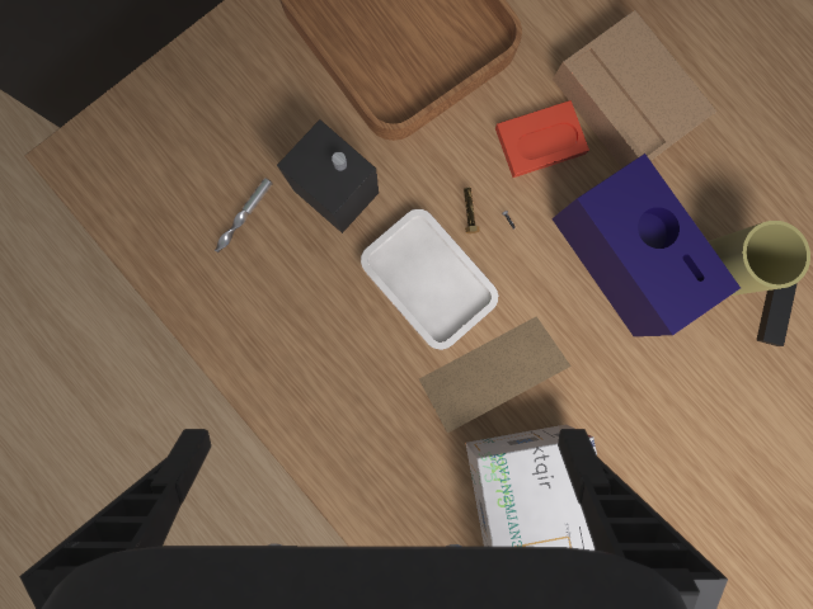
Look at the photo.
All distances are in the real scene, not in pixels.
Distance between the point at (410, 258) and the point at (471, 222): 7.0cm
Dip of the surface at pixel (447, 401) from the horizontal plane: 22°
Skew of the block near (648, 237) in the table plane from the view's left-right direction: 56°
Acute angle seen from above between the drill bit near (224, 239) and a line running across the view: 55°
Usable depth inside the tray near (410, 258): 1.1cm
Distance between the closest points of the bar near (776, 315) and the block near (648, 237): 7.2cm
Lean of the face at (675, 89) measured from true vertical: 90°
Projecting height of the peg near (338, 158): 1.3cm
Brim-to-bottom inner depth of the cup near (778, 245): 8.0cm
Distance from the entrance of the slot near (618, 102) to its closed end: 0.5cm
